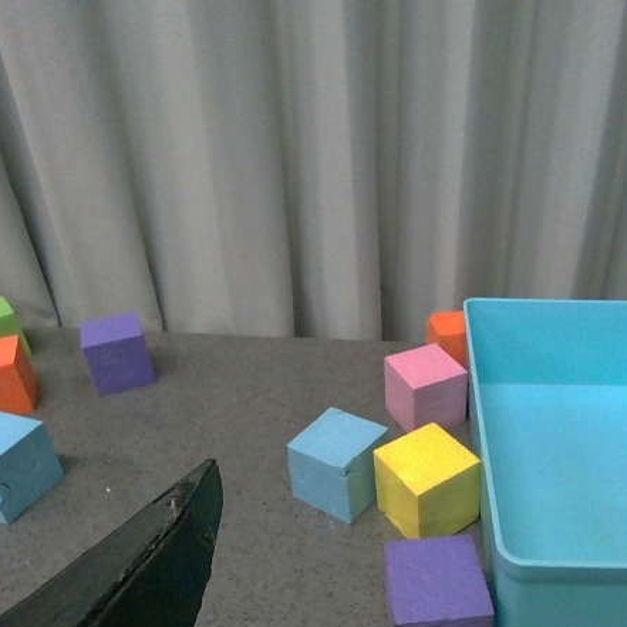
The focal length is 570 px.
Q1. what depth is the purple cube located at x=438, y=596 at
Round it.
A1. 13 inches.

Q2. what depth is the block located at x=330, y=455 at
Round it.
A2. 17 inches.

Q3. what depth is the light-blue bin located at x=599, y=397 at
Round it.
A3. 24 inches.

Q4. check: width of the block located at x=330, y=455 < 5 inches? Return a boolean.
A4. True

